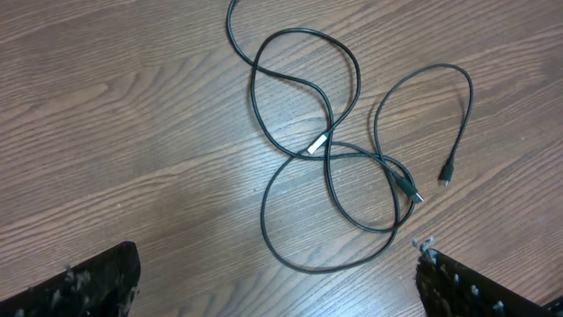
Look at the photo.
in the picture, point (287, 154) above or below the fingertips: above
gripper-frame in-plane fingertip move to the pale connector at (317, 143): 1.7in right / 2.8in down
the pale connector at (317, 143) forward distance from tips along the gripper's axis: 10.4in
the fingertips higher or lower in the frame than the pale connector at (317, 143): lower
